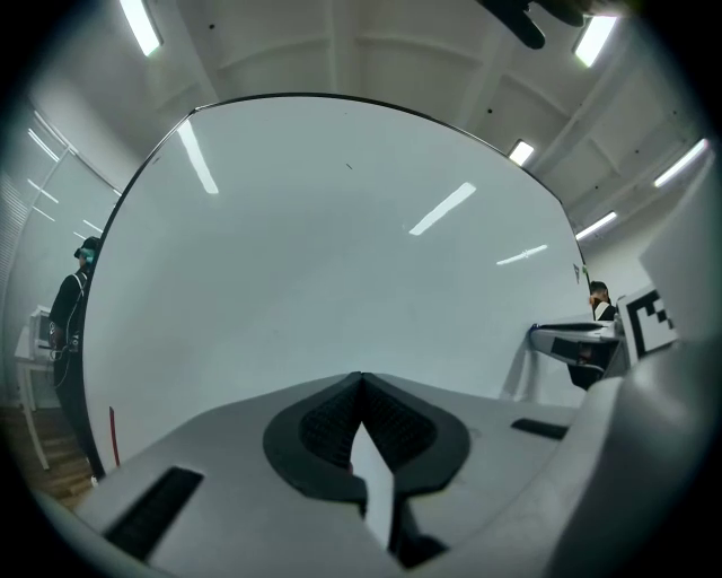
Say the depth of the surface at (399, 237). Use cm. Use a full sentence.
The camera is separated from the surface at (399, 237) by 17.5 cm.
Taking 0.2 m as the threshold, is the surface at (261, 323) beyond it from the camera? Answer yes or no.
no
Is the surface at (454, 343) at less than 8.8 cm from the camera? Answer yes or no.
no
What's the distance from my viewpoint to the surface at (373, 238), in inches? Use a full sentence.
The distance from the camera to the surface at (373, 238) is 6.6 in.
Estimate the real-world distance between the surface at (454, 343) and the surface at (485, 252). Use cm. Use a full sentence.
The direct distance between the surface at (454, 343) and the surface at (485, 252) works out to 13.3 cm.
